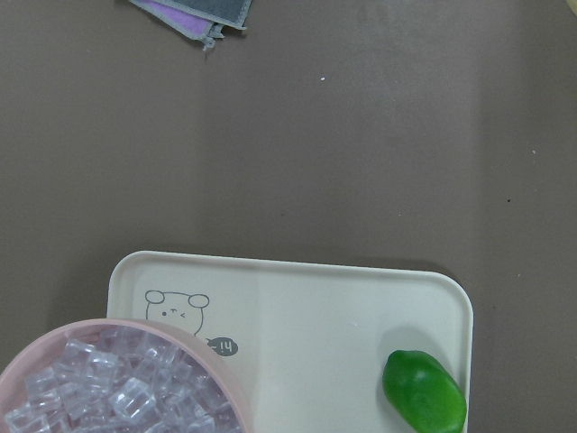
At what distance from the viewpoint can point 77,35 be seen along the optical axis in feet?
1.300

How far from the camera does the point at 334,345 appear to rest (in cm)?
35.1

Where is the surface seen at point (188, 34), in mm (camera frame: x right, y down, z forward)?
(-90, -162, 373)

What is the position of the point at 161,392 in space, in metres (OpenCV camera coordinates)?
(-0.094, 0.131, 0.307)

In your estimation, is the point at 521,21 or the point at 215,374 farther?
the point at 521,21

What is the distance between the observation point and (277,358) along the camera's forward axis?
0.358m

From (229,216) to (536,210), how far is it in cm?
25.3

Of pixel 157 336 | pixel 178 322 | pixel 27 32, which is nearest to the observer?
pixel 157 336

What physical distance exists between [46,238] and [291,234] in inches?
9.25

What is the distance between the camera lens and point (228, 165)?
0.370 metres

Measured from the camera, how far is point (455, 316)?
1.100ft

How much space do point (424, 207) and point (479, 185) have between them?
0.047 m

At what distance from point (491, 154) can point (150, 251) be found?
0.299 meters

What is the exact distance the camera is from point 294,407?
0.354 meters

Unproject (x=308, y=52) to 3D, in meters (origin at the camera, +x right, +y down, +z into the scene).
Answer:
(0.017, -0.141, 0.363)

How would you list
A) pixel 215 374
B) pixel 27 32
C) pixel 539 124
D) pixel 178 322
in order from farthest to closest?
1. pixel 27 32
2. pixel 178 322
3. pixel 539 124
4. pixel 215 374

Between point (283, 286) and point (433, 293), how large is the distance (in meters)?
0.124

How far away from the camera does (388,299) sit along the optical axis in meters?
0.345

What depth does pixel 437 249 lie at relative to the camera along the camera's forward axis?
0.342 metres

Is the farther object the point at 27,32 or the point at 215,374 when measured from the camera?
the point at 27,32

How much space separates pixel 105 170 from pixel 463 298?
13.07 inches

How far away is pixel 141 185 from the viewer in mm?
382
